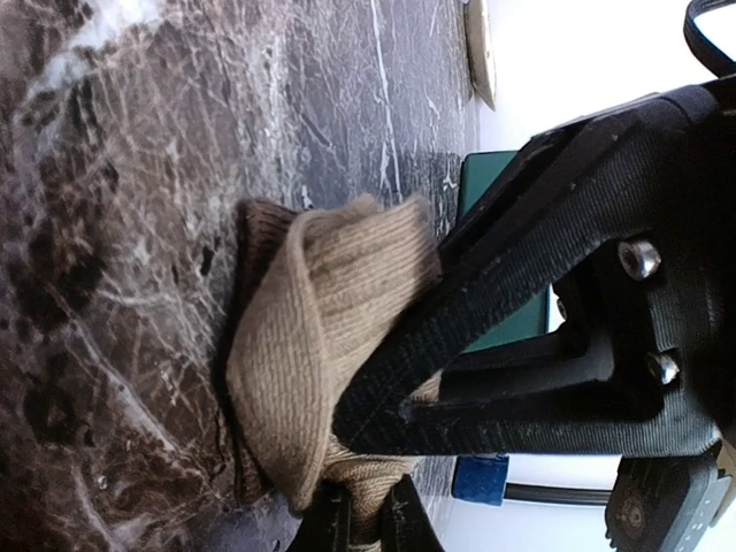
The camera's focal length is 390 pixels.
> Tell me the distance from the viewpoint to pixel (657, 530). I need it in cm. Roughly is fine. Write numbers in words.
Eight centimetres
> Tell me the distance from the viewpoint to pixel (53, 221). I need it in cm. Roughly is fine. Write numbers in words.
Four centimetres
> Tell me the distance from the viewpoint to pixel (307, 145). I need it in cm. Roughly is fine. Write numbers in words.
Ten centimetres
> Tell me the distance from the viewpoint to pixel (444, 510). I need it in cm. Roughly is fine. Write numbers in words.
Fifty-one centimetres
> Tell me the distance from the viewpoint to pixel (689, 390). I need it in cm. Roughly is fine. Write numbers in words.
Five centimetres
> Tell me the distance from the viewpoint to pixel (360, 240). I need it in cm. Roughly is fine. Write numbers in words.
Seven centimetres
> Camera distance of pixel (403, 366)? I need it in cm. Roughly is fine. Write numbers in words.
Seven centimetres
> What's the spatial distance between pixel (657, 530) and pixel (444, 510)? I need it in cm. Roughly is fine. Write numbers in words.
Fifty-two centimetres
